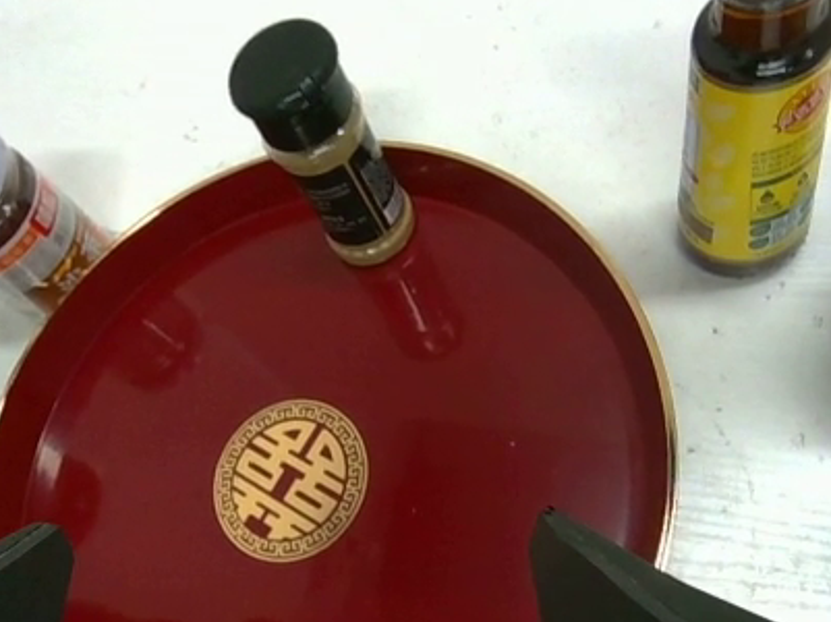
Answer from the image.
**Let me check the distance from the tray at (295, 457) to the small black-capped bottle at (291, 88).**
roughly 145 mm

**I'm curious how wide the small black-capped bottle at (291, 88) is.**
roughly 35 mm

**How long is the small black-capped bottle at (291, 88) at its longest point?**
roughly 107 mm

